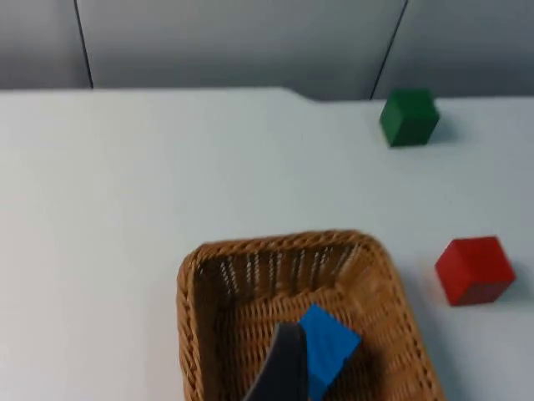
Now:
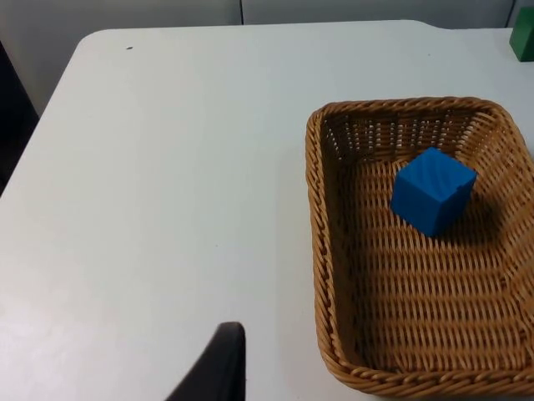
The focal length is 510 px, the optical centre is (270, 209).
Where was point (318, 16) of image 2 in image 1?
[178, 82]
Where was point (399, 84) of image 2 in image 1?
[272, 184]
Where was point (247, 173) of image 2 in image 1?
[106, 321]
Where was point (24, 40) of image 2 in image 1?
out of view
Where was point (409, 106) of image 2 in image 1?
[288, 245]
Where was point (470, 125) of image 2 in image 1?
[348, 258]
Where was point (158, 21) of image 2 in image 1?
out of view
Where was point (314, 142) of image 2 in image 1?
[187, 306]
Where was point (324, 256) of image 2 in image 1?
out of view
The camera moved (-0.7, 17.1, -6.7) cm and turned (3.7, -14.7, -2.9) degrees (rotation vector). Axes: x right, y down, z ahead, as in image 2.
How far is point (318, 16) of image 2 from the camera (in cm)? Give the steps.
In image 1: (178, 82)
Lens distortion: small
Without the rotation = (178, 82) rotated by (-3.7, 14.7, 2.9) degrees = (316, 117)
Shift in y = 117 − 16 = 101 px
Pixels from centre = 117 − 209 = -92 px
Depth = (focal length × move down − pixels from centre × move ahead) ÷ shift = (510 × 17.1 − (-92) × (-6.7)) ÷ 101 = (8721 − 616.4) ÷ 101 = 8104.6 ÷ 101 = 80.2 cm
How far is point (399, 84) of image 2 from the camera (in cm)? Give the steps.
In image 1: (272, 184)
Lens distortion: small
Without the rotation = (272, 184) rotated by (-3.7, 14.7, 2.9) degrees = (406, 220)
Shift in y = 220 − 84 = 136 px
Pixels from centre = 220 − 209 = 11 px
Depth = (focal length × move down − pixels from centre × move ahead) ÷ shift = (510 × 17.1 − 11 × (-6.7)) ÷ 136 = (8721 − (-73.7)) ÷ 136 = 8794.7 ÷ 136 = 64.7 cm
